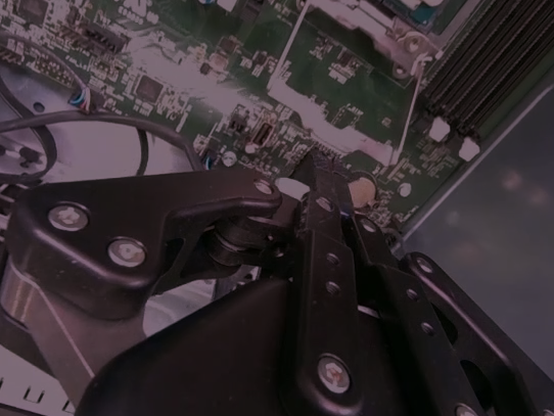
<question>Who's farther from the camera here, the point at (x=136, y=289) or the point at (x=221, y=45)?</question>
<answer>The point at (x=221, y=45).</answer>
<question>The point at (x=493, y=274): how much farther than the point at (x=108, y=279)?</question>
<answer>Approx. 109 millimeters.</answer>
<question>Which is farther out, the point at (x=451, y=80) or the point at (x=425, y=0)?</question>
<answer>The point at (x=451, y=80).</answer>
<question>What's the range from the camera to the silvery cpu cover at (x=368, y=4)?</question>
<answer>Approx. 173 millimeters.</answer>
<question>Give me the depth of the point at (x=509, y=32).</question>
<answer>Approx. 181 millimeters.</answer>
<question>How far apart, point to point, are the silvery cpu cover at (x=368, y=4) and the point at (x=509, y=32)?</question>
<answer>Approx. 69 millimeters.</answer>
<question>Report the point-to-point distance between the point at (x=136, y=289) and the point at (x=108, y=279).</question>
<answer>Approx. 5 millimeters.</answer>
